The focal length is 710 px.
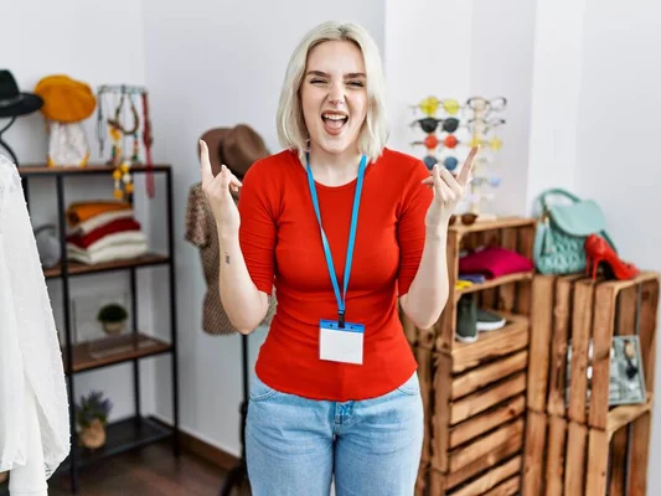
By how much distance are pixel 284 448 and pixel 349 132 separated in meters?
0.66

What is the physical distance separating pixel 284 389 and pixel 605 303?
127cm

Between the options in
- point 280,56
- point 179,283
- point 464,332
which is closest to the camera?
point 464,332

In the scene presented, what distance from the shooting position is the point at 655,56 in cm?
241

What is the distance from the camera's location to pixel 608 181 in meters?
2.57

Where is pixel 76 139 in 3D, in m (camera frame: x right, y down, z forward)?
(-1.02, -0.44, 2.85)

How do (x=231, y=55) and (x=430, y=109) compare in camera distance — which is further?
(x=231, y=55)

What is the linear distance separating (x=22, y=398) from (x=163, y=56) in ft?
7.18

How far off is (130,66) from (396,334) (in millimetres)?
2261

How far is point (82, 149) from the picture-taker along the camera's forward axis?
2860 mm

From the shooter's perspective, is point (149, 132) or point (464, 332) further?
point (149, 132)

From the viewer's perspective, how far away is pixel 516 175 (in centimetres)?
255

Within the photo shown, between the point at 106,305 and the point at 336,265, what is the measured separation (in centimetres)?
212

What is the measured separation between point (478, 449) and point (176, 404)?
4.91ft

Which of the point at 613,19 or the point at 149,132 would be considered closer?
the point at 613,19

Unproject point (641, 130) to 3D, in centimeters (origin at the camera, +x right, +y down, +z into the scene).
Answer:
(108, -41, 246)

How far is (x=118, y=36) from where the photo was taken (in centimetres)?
320

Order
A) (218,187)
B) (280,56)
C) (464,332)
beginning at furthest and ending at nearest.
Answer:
(280,56) > (464,332) > (218,187)

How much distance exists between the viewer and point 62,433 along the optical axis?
1.41m

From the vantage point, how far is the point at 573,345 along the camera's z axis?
2351mm

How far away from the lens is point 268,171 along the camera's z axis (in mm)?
1503

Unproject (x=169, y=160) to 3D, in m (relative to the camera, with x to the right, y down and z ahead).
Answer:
(-0.74, -0.40, 3.24)

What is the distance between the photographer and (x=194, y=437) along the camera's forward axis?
3308mm
